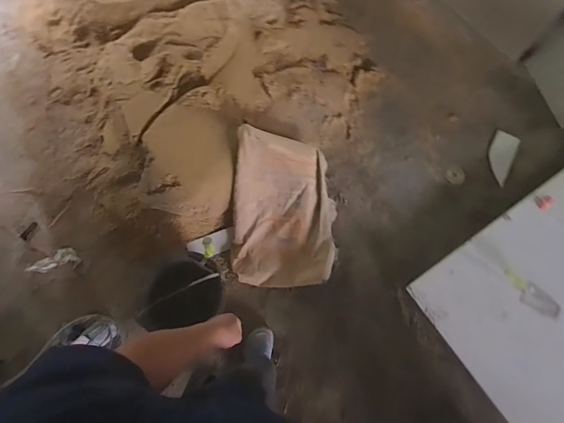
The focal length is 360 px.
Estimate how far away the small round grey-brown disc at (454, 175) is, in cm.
169.2
